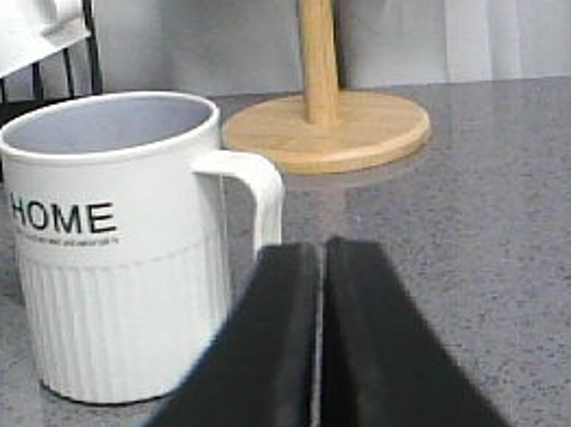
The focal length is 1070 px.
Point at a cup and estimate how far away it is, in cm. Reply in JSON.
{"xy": [112, 175], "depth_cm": 36.9}
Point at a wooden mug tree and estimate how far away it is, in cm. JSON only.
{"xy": [330, 129], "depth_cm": 65.9}
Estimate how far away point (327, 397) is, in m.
0.097
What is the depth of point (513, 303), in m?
0.447
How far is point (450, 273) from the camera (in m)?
0.481
